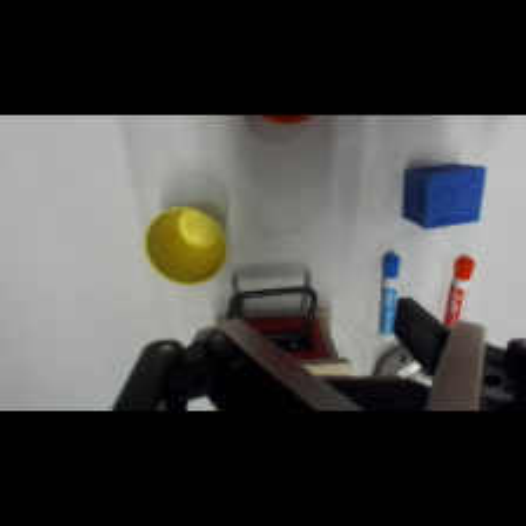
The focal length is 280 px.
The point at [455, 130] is 0.0 cm above the tabletop.
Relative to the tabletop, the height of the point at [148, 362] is 25.7 cm.
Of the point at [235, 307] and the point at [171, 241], the point at [171, 241] is lower.
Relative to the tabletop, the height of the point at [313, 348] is 6.9 cm.
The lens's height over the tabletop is 33.5 cm.
